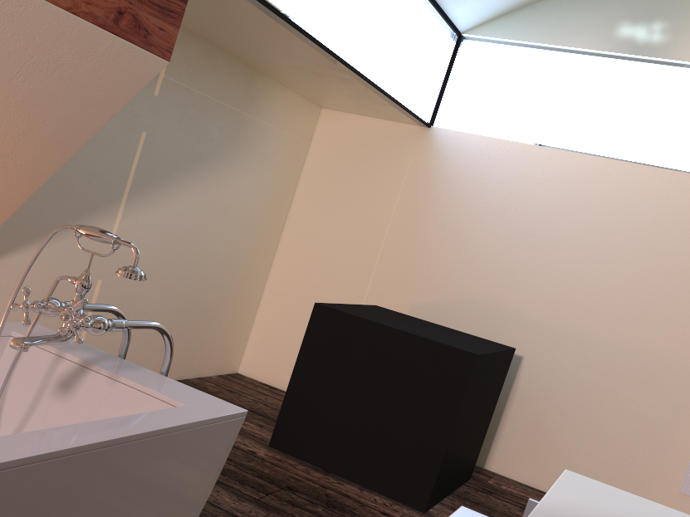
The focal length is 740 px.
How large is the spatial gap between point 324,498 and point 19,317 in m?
1.59

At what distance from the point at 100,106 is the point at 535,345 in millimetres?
2825

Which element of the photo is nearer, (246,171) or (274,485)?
(274,485)

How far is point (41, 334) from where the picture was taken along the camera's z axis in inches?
81.6

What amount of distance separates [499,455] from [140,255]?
2.37 m

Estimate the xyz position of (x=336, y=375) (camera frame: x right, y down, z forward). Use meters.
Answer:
(-0.04, 0.57, 3.59)

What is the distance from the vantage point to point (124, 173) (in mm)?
3593

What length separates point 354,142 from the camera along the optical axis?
4908mm

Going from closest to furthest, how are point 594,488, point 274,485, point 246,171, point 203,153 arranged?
1. point 594,488
2. point 274,485
3. point 203,153
4. point 246,171

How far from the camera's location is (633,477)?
4.03m

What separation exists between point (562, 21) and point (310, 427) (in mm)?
2812

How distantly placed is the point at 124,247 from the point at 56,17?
5.84 feet

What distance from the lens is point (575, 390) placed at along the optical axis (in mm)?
4179

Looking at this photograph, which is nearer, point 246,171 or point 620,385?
point 620,385

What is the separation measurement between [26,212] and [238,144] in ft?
4.83

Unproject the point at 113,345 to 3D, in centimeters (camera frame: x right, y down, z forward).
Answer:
(-123, 46, 390)

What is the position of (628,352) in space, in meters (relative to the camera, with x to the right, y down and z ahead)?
(1.57, 0.52, 4.07)

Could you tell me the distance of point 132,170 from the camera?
363cm

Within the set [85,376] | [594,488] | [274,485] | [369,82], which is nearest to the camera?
[594,488]

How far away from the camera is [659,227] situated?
4.07 m

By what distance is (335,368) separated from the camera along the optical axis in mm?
3592

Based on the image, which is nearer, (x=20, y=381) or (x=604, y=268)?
(x=20, y=381)

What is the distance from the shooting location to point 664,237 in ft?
13.3
